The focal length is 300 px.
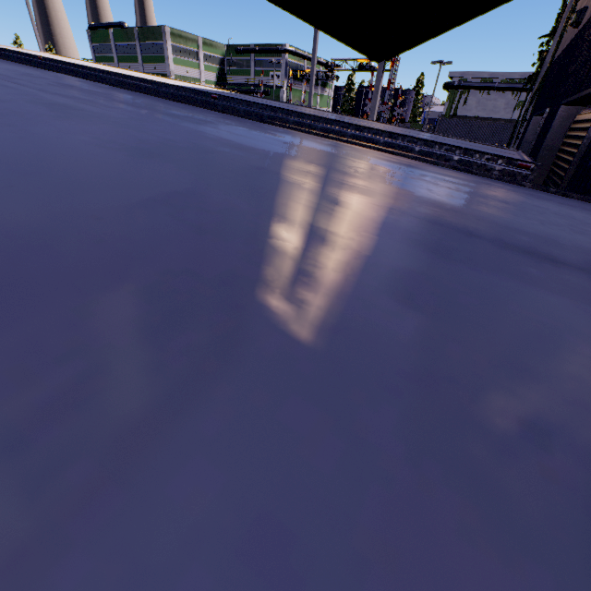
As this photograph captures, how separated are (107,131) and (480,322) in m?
1.40

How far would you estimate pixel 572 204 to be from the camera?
1.46m

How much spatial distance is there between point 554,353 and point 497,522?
0.96ft

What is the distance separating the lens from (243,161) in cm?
109

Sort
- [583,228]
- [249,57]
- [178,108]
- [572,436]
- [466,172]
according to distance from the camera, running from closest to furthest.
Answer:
[572,436] < [583,228] < [466,172] < [178,108] < [249,57]

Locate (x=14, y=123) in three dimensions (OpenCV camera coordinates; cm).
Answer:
(-97, -59, 102)

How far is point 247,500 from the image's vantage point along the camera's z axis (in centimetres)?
21

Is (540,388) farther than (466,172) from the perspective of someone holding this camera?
No

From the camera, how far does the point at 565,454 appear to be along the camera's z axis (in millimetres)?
276

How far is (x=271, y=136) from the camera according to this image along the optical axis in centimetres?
178

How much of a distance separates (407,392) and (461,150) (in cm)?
436

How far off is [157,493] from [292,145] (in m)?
1.70

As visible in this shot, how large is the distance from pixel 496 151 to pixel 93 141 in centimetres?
516

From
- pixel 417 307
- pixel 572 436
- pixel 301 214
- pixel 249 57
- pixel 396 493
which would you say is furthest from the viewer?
pixel 249 57

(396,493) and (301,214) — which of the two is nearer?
(396,493)

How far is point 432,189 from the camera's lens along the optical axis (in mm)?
1209

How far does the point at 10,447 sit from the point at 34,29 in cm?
3637

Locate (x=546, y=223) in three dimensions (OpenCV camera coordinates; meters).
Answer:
(0.87, -0.25, 1.03)

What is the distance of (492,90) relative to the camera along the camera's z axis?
45438 millimetres

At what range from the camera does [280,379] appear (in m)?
0.30

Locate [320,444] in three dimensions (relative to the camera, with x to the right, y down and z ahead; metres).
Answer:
(0.02, 0.12, 0.25)

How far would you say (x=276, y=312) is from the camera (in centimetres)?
38

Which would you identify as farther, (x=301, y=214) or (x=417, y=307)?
(x=301, y=214)
